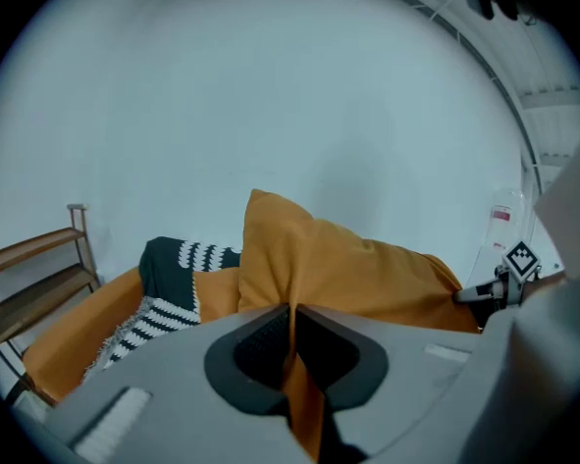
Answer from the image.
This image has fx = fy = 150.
How far from the camera would you say point (373, 128) is (inches)?
18.7
What is the depth value of point (426, 244) (inches)?
23.5
What is the distance between the camera and point (324, 107) (inches)?
17.7
Measure the straight-line distance from point (257, 185) to point (324, 107). I need it in inches.
15.4
please estimate depth for point (195, 229)
I need it in inches.
21.0
Where along the depth axis is point (257, 185), counting from the camera (inches)?
20.2
Find the depth of point (416, 145). I need it in inches.
19.2
What's the distance from my viewpoint to point (303, 128) (inches)?
18.5
